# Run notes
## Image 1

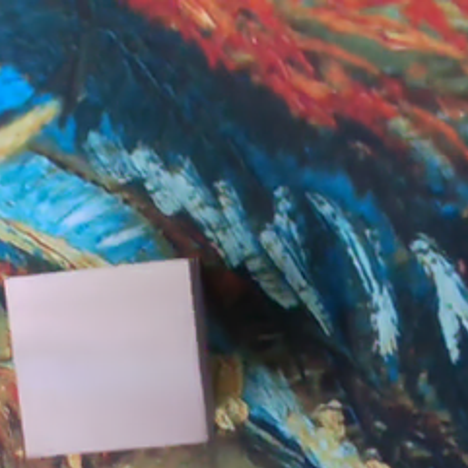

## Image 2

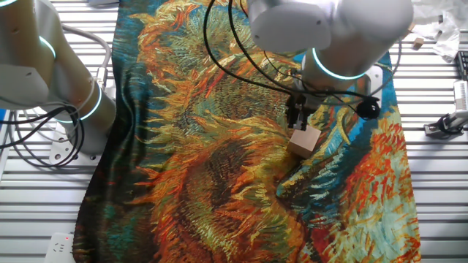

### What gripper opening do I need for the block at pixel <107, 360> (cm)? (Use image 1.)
It's about 6.1 cm across.

